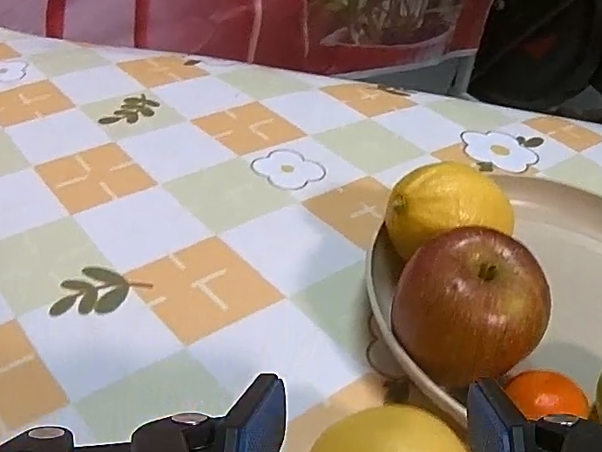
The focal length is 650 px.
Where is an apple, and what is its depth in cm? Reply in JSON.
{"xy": [470, 304], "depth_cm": 23.5}
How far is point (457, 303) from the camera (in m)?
0.236
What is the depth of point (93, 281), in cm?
28.5
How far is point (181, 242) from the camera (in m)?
0.318
